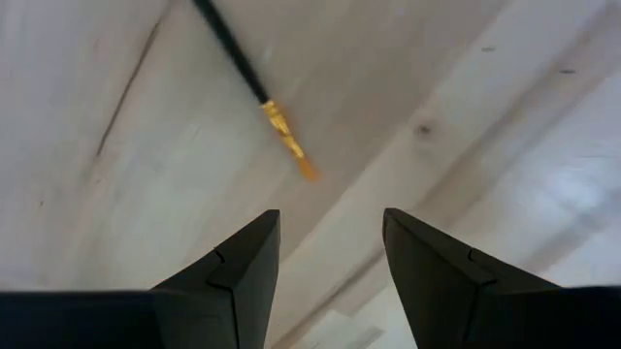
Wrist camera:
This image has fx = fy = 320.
> TCP to the thin brush @ 254,87, side/vertical/depth components? [centimeters] Count left and down and forward as positive.
3.0, -4.4, 2.2
